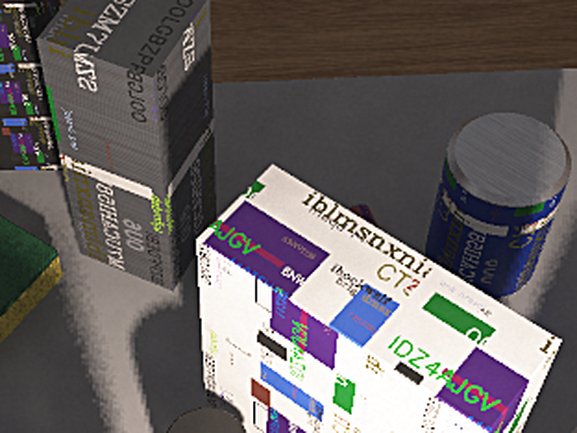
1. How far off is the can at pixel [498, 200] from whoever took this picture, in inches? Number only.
27.8
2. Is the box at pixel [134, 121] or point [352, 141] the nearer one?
box at pixel [134, 121]
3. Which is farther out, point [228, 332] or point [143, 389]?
point [143, 389]
